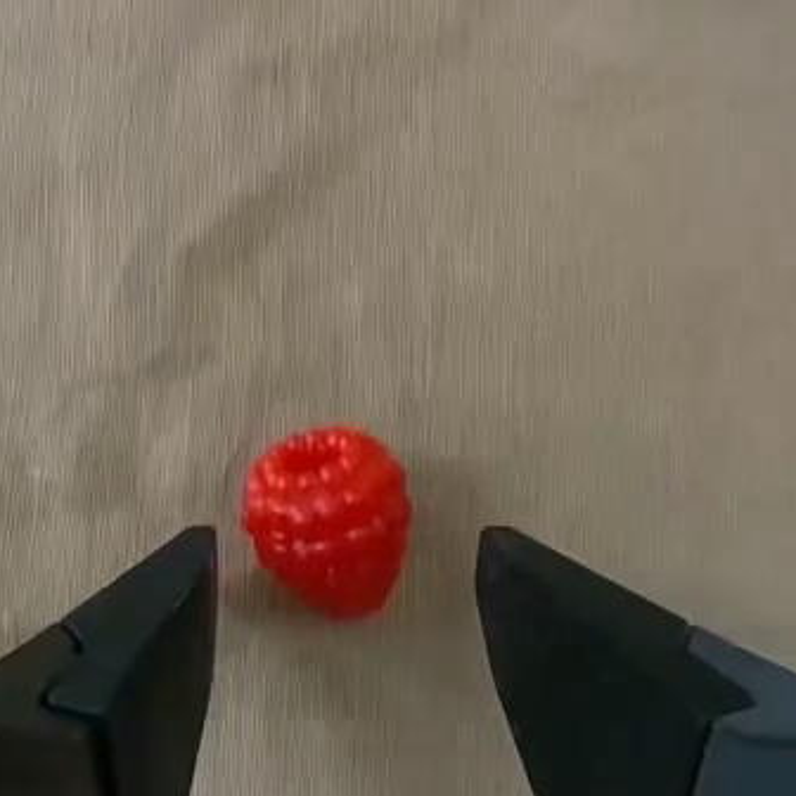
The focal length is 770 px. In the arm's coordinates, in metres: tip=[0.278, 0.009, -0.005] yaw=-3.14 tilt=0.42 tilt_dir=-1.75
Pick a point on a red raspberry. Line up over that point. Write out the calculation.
Red raspberry: pixel (325, 515)
Where the gripper would land: (362, 567)
Offset right in the picture ≈ -0.006 m
Offset up in the picture ≈ 0.008 m
Picture right, in the arm's axes = (cos(yaw), sin(yaw)) = (cos(-3.14), sin(-3.14)) = (-1.000, -0.002)
Picture up, in the arm's axes = (-sin(yaw), cos(yaw)) = (0.002, -1.000)
Move = offset right · picture right + offset up · picture up = -0.006 · (-1.000, -0.002) + 0.008 · (0.002, -1.000) = (0.006, -0.008) m
Target = tip + move = (0.278, 0.009) + (0.006, -0.008) = (0.284, 0.001) m
Length of the move = √(0.006² + (-0.008)²) = 0.010 m
Lined up before moving (within 0.02 m)? 0.010 < 0.02, so yes
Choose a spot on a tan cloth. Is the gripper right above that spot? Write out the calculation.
Tan cloth: pixel (666, 283)
Where the gripper would land: (362, 567)
Offset right in the picture ≈ 0.051 m
Offset up in the picture ≈ 0.044 m
Picture right, in the arm's axes = (cos(yaw), sin(yaw)) = (cos(-3.14), sin(-3.14)) = (-1.000, -0.002)
Picture up, in the arm's axes = (-sin(yaw), cos(yaw)) = (0.002, -1.000)
Move = offset right · picture right + offset up · picture up = 0.051 · (-1.000, -0.002) + 0.044 · (0.002, -1.000) = (-0.051, -0.044) m
Target = tip + move = (0.278, 0.009) + (-0.051, -0.044) = (0.227, -0.035) m
Length of the move = √((-0.051)² + (-0.044)²) = 0.067 m
Lined up (within 0.02 m)? 0.067 ≥ 0.02, so no
